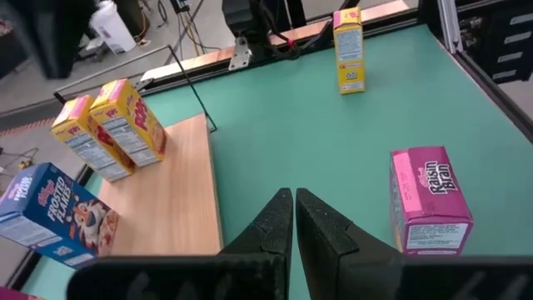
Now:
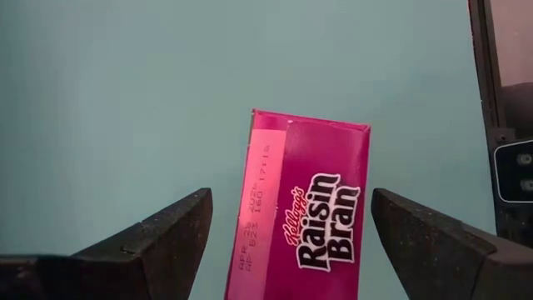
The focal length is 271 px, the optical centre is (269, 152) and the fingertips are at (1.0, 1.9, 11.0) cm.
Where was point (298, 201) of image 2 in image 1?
[422, 172]
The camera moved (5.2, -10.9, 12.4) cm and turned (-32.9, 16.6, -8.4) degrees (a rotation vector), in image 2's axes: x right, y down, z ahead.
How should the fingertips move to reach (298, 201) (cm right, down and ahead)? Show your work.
In image 1: (422, 172)
Lens distortion: small
Corrected for the turn = (422, 172) rotated by (32.9, -16.6, 8.4) degrees = (347, 29)
Disparity in y = 29 - 201 = -172 px
Pixels from centre = 29 - 152 = -123 px
Depth = (focal length * move down - pixels from centre * move ahead) / disparity = (271 * (-10.9) - (-123) * 12.4) / (-172) = (-2953.9 - (-1525.2)) / (-172) = -1428.7 / (-172) = 8.3 cm
Right of the camera = (x - centre x) * depth / focal length = (298 - 269) * 8.3 / 271 = 0.9 cm
Down from the camera = (y - centre y) * depth / focal length = (201 - 152) * 8.3 / 271 = 1.5 cm
Offset = (right, down, depth) - fingertips = (0.9, 1.5, 8.3) - (1.0, 1.9, 11.0) = (-0.1, -0.4, -2.7) cm
Between the fingers? maybe
